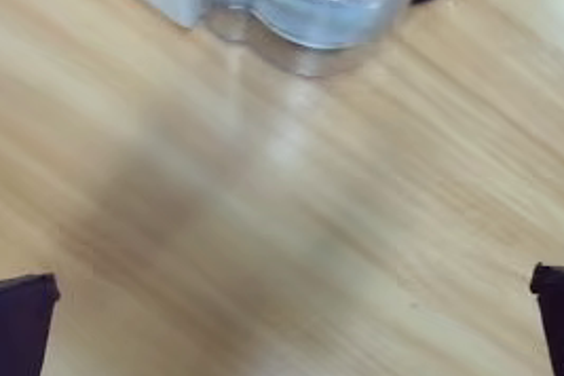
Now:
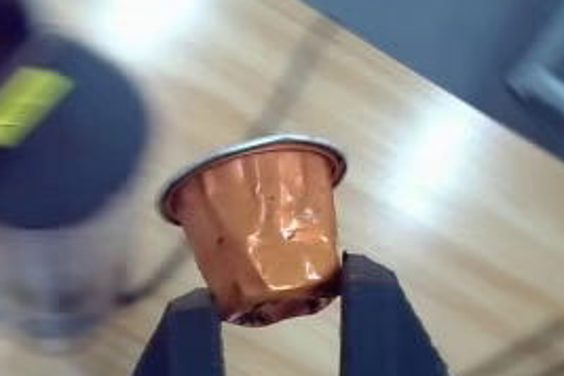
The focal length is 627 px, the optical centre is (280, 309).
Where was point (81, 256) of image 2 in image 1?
out of view
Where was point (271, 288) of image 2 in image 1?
moved
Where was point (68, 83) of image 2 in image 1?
out of view
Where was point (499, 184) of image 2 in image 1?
out of view
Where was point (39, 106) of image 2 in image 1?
out of view
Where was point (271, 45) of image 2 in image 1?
out of view
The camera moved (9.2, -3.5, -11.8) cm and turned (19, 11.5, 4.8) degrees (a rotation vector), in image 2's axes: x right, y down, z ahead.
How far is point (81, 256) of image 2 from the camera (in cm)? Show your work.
In image 1: out of view, so can't triangulate
Depth by eye ≈ 28.4 cm
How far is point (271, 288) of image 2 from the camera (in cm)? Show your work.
In image 1: it moved, so can't triangulate
Depth by eye ≈ 11.1 cm
